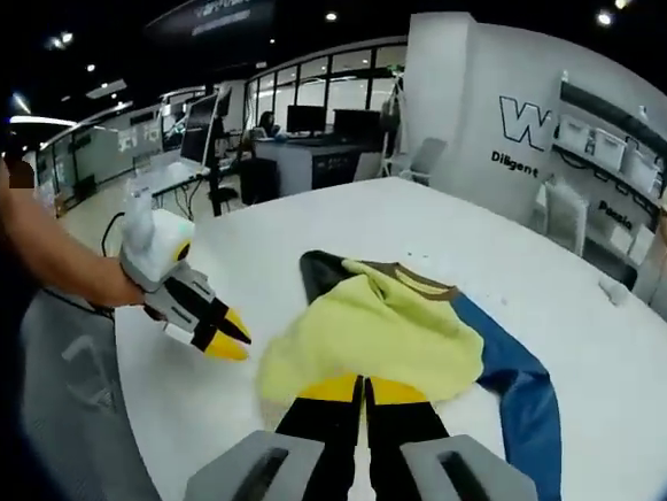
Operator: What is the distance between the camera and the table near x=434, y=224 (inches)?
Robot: The table near x=434, y=224 sits about 26.1 in away.
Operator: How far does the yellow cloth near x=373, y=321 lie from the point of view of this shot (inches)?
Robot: Around 12.7 in.
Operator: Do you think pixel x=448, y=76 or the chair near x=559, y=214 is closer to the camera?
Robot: The chair near x=559, y=214, I think.
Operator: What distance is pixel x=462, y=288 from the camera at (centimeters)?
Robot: Somewhere near 41.1 cm.
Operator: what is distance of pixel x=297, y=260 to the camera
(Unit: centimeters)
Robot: Pixel x=297, y=260 sits about 47.8 cm away.
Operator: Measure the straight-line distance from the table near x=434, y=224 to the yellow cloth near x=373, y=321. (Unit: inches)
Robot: Looks like 17.8 in.
